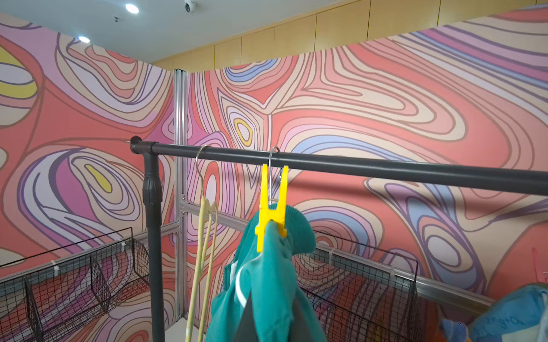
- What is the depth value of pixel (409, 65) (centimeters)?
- 43.7 cm
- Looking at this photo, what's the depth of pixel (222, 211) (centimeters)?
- 74.0 cm
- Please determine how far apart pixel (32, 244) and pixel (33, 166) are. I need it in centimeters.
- 18.5 cm
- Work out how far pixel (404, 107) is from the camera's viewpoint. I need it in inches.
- 17.6 in
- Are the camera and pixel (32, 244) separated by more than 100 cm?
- no
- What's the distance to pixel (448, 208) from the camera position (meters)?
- 0.414 m
